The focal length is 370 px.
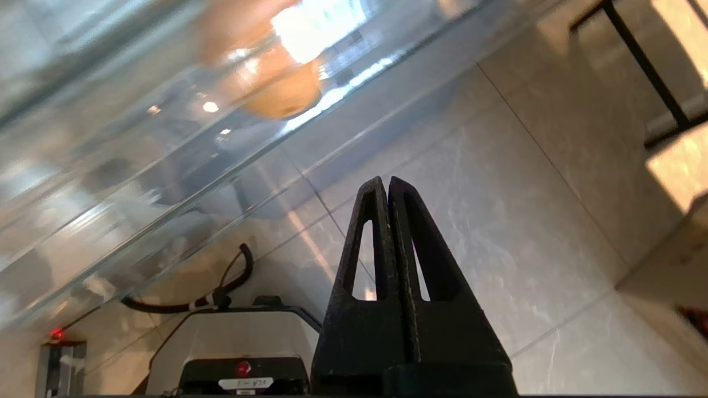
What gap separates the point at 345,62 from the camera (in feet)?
1.615

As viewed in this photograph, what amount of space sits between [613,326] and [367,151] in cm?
83.3

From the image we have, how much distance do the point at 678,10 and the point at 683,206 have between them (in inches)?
22.74

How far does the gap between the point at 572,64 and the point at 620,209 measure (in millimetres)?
440

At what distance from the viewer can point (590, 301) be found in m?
1.007

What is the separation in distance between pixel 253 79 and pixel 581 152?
0.997 meters

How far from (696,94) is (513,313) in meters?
0.816

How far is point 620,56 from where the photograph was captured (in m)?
1.079

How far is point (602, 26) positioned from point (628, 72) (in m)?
0.156

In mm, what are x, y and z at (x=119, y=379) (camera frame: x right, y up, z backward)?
(-704, -544, -1110)

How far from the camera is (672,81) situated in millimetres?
1059

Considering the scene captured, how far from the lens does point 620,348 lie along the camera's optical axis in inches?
39.09

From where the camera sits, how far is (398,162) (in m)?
1.095

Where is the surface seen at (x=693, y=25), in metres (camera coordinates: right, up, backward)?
(0.986, 0.504, -1.074)

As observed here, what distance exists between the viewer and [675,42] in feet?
3.519

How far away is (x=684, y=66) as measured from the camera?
1.062 meters

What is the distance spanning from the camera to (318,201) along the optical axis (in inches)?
43.87

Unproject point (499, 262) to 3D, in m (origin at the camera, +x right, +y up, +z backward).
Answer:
(0.409, -0.177, -1.040)
